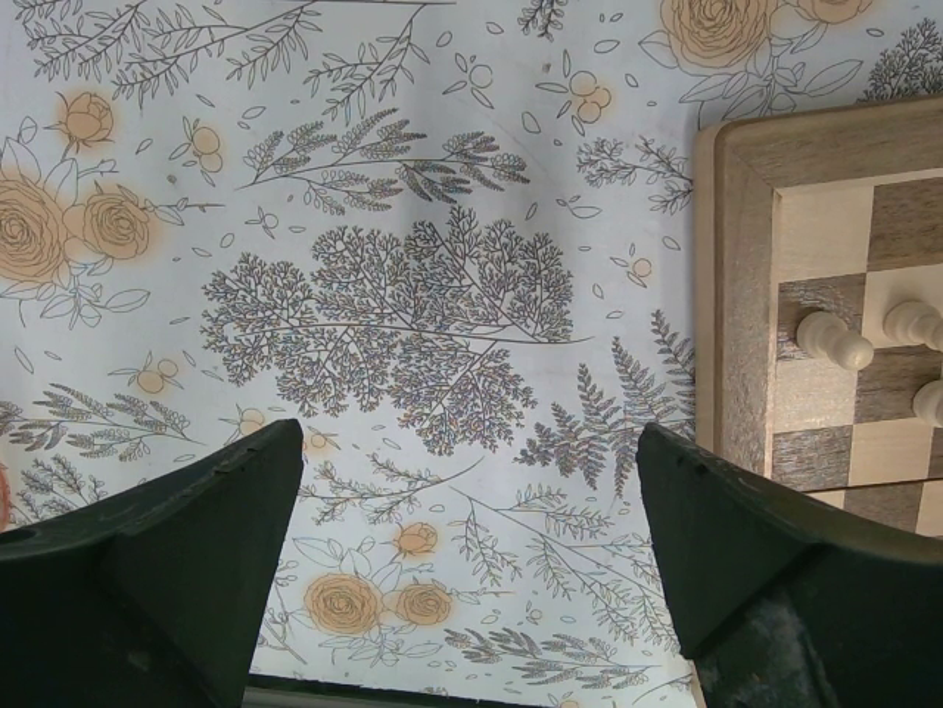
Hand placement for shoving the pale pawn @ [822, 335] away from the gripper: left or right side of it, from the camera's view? Left.
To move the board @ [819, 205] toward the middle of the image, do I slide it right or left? Left.
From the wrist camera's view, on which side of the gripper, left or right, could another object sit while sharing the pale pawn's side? Right.
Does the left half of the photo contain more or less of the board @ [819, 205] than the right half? Less.
